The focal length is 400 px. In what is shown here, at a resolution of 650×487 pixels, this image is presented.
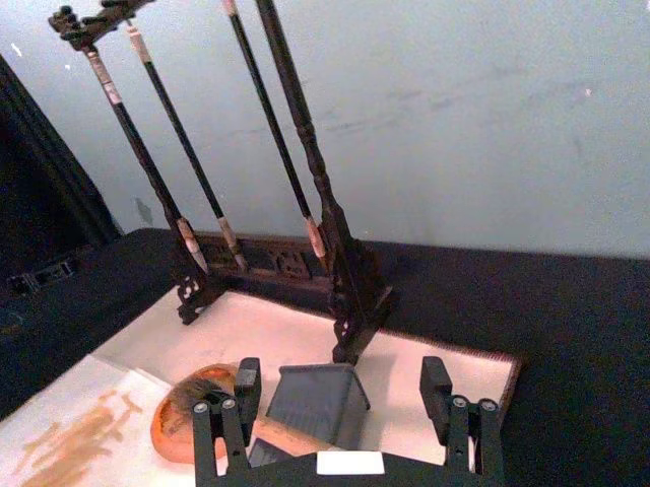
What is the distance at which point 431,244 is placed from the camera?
1.622ft

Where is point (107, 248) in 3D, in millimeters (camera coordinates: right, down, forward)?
(-515, 10, 950)

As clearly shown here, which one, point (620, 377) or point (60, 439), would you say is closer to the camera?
point (620, 377)

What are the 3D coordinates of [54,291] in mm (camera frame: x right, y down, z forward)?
(-537, 96, 793)

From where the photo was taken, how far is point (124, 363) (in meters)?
0.489

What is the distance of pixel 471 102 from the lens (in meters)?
0.374

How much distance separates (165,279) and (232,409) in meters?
0.574

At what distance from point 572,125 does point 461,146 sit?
0.321 ft

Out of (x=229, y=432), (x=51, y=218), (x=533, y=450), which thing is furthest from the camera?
(x=51, y=218)

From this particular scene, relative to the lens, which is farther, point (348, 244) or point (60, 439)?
point (60, 439)

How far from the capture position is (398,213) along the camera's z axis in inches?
19.64

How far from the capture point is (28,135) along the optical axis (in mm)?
948

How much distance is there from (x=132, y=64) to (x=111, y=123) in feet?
0.646

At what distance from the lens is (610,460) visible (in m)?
0.231

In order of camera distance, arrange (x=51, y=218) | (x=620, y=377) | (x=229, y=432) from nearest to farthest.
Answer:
(x=229, y=432)
(x=620, y=377)
(x=51, y=218)

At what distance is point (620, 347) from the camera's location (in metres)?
0.288

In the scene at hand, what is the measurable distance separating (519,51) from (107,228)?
107.1 centimetres

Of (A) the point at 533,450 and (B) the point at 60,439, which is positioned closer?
(A) the point at 533,450

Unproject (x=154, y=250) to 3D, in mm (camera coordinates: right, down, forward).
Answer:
(-341, 13, 811)

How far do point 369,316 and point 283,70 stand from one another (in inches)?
8.83

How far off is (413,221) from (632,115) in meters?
0.236

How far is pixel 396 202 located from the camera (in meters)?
0.491

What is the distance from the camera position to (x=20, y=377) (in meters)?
0.539
